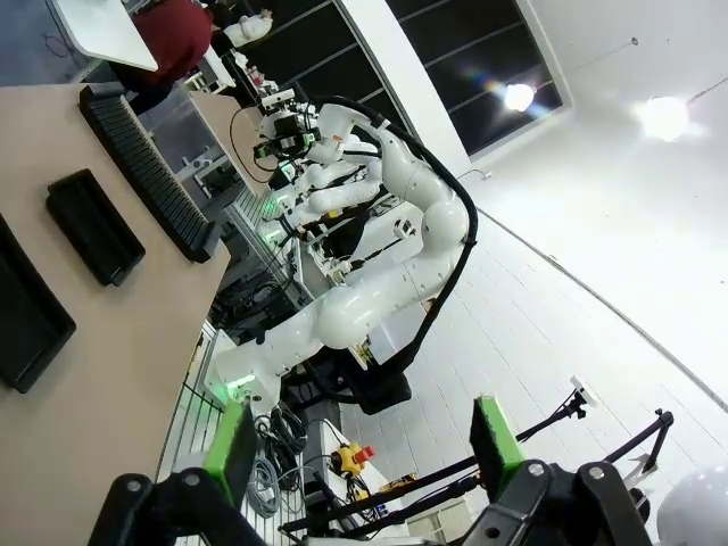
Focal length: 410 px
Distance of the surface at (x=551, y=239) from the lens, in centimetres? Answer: 312.2cm from the camera.
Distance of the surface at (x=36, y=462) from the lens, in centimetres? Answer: 28.2cm from the camera.
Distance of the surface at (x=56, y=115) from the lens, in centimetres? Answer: 56.8cm from the camera.
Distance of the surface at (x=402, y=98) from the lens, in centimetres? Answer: 454.5cm from the camera.
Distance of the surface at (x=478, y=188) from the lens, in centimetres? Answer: 445.7cm from the camera.
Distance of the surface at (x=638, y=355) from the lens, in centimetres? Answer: 195.1cm from the camera.
